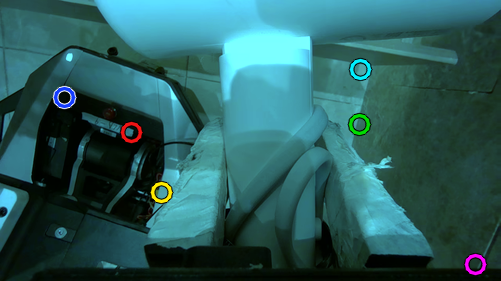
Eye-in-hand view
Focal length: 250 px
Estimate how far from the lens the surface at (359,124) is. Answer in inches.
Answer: 30.8 inches
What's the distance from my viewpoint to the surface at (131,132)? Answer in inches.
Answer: 24.2 inches
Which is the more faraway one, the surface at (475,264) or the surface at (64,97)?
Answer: the surface at (64,97)
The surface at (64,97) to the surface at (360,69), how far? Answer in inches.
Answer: 30.9 inches
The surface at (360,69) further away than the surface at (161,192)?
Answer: yes
